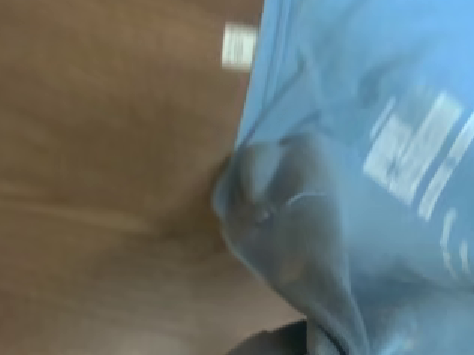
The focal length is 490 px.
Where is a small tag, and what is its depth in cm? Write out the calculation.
Location: (237, 33)
Endpoints: (235, 68), (242, 26)
Apparent span = √((242 - 235)² + (68 - 26)²) = 43 px
Physical span ≈ 3.2 cm
Depth = focal length × physical span / apparent span = 490 × 3.2 / 43 = 36.5 cm
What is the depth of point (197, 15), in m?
0.356
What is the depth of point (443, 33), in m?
0.379
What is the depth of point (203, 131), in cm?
37.1
